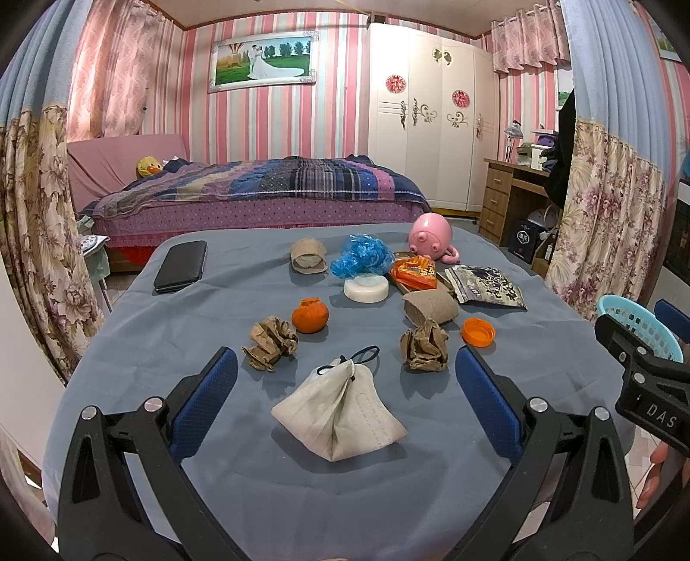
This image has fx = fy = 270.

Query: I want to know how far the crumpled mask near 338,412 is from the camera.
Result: Approximately 0.17m
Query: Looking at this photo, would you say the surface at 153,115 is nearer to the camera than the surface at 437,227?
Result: No
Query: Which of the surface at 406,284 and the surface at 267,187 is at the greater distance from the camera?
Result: The surface at 267,187
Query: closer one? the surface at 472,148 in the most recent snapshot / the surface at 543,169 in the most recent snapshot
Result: The surface at 543,169 in the most recent snapshot
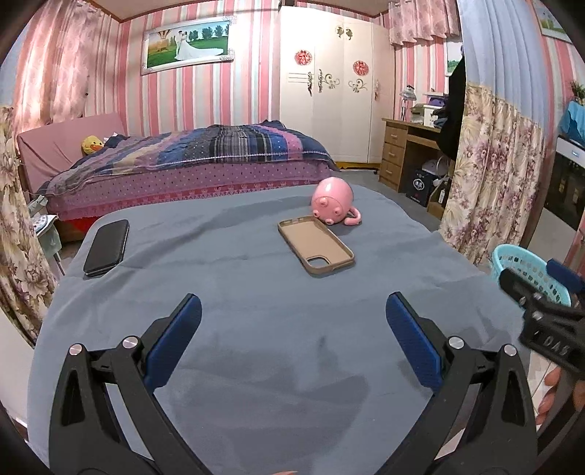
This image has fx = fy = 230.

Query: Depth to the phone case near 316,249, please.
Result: Approximately 0.34m
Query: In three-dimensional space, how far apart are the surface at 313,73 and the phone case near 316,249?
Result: Approximately 2.58m
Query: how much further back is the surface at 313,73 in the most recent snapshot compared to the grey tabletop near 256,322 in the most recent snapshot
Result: Approximately 1.89m
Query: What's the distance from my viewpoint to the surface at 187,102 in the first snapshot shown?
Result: Approximately 2.35m
